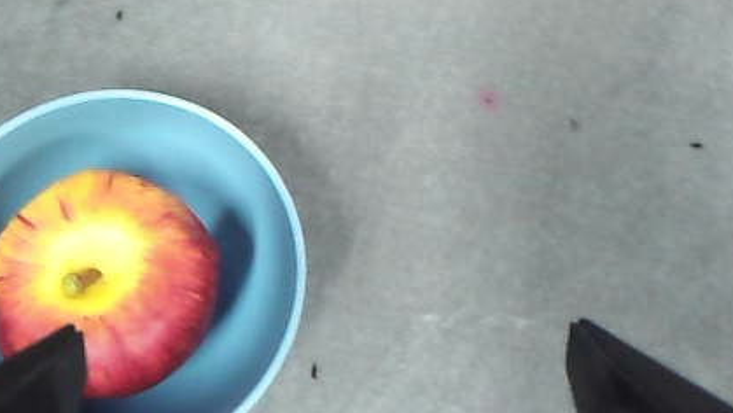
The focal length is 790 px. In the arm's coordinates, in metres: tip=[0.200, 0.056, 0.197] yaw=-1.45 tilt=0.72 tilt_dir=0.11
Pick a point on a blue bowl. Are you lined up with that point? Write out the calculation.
Blue bowl: pixel (161, 139)
Spot straight below the gripper: (313, 405)
Gap right in the picture: about -0.058 m
Gap up in the picture: about 0.090 m
Picture right, in the arm's axes = (cos(yaw), sin(yaw)) = (cos(-1.45), sin(-1.45)) = (0.121, -0.993)
Picture up, in the arm's axes = (-sin(yaw), cos(yaw)) = (0.993, 0.121)
Move = gap right * picture right + gap up * picture up = -0.058 * (0.121, -0.993) + 0.090 * (0.993, 0.121) = (0.082, 0.068) m
Goal = tip + move = (0.200, 0.056) + (0.082, 0.068) = (0.282, 0.124) m
Distance to move = sqrt(0.082^2 + 0.068^2) = 0.107 m
Lined up (within 0.02 m)? 0.107 >= 0.02, so no
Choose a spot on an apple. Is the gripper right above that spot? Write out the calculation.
Apple: pixel (107, 256)
Spot straight below the gripper: (313, 405)
Gap right in the picture: about -0.064 m
Gap up in the picture: about 0.039 m
Picture right, in the arm's axes = (cos(yaw), sin(yaw)) = (cos(-1.45), sin(-1.45)) = (0.121, -0.993)
Picture up, in the arm's axes = (-sin(yaw), cos(yaw)) = (0.993, 0.121)
Move = gap right * picture right + gap up * picture up = -0.064 * (0.121, -0.993) + 0.039 * (0.993, 0.121) = (0.031, 0.068) m
Goal = tip + move = (0.200, 0.056) + (0.031, 0.068) = (0.231, 0.124) m
Distance to move = sqrt(0.031^2 + 0.068^2) = 0.075 m
Lined up (within 0.02 m)? 0.075 >= 0.02, so no
